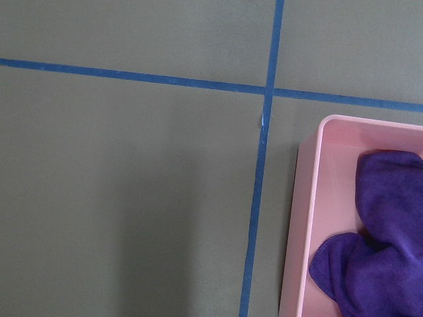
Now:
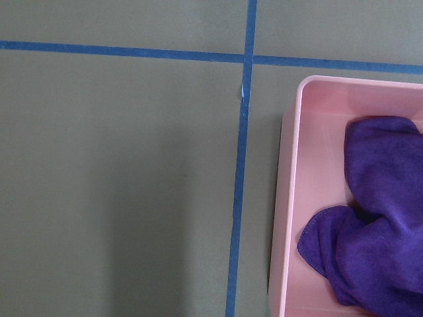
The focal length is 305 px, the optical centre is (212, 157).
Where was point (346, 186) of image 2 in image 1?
[356, 214]
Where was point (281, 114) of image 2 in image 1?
[298, 143]
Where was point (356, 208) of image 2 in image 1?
[366, 236]
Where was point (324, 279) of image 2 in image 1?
[333, 302]
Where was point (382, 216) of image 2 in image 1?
[391, 245]
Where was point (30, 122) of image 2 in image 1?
[63, 139]
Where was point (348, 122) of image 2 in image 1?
[360, 154]
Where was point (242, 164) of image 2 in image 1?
[259, 188]
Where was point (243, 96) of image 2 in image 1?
[263, 125]
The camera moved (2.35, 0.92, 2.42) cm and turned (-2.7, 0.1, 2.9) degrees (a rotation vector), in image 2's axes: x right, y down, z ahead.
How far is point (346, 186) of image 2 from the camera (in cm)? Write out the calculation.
Same point in image 1: (356, 214)
Lens distortion: small
With the camera's turn undone = (356, 214) rotated by (2.7, -0.1, -2.9) degrees = (357, 192)
Parallax in x = 357 - 346 = 11 px
Pixels from centre = 357 - 212 = 145 px
Depth = (focal length * move right - pixels from centre * move ahead) / parallax = (305 * 2.35 - 145 * 2.42) / 11 = (716.75 - 350.9) / 11 = 365.85 / 11 = 33.3 cm
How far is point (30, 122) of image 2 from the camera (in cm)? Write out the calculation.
Same point in image 1: (63, 139)
Lens distortion: small
With the camera's turn undone = (63, 139) rotated by (2.7, -0.1, -2.9) degrees = (61, 132)
Parallax in x = 61 - 30 = 31 px
Pixels from centre = 61 - 212 = -151 px
Depth = (focal length * move right - pixels from centre * move ahead) / parallax = (305 * 2.35 - (-151) * 2.42) / 31 = (716.75 - (-365.42)) / 31 = 1082.17 / 31 = 34.9 cm
